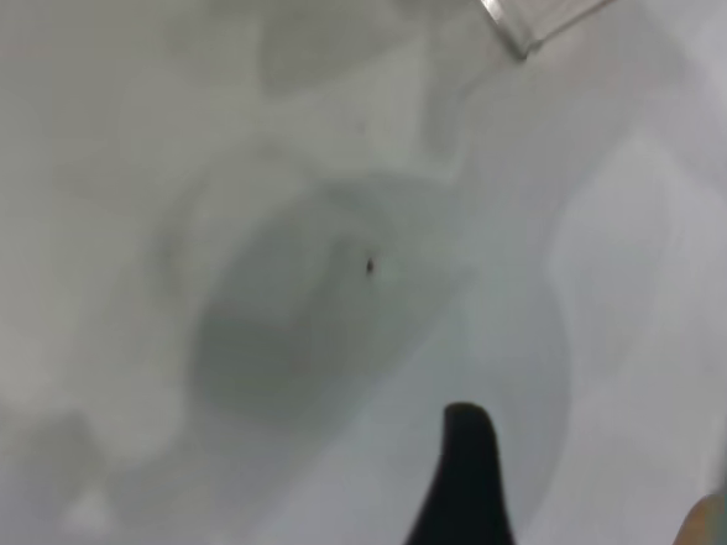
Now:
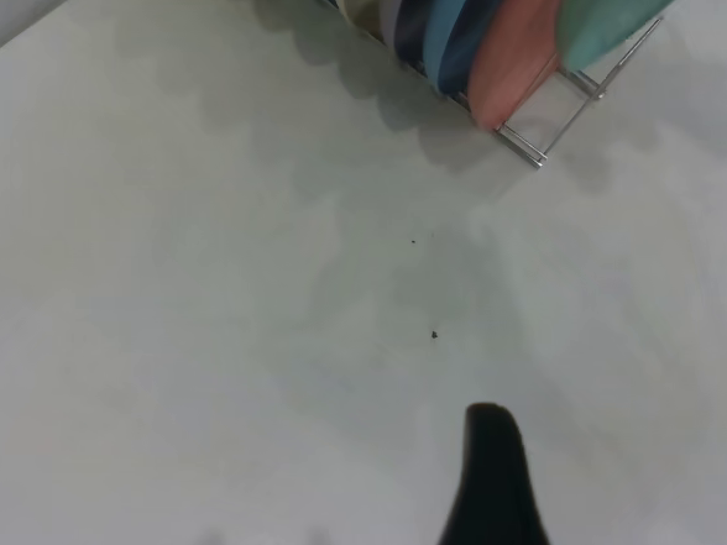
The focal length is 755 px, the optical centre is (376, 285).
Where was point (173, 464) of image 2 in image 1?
out of view
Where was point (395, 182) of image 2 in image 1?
[342, 12]
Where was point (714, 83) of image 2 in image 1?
[704, 7]
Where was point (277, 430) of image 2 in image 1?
[113, 364]
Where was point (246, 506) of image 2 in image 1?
[43, 485]
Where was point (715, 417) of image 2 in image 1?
[652, 409]
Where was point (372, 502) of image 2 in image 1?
[246, 489]
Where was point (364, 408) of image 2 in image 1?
[254, 345]
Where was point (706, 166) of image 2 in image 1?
[685, 105]
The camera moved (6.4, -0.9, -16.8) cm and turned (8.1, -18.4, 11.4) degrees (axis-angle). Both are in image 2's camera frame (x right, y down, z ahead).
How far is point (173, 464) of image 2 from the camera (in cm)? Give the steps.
Same point in image 1: out of view, so can't triangulate
Depth by eye ≈ 42.4 cm
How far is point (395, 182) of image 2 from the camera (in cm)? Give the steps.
Same point in image 1: (342, 12)
Lens distortion: small
With the camera's turn undone = (342, 12) rotated by (-8.1, 18.4, -11.4) degrees = (542, 110)
Shift in x = 542 - 395 = 147 px
Pixels from centre = 542 - 376 = 166 px
Depth = (focal length × move right - pixels from centre × move ahead) / shift = (755 × 6.4 - 166 × (-16.8)) / 147 = (4832 - (-2788.8)) / 147 = 7620.8 / 147 = 51.8 cm
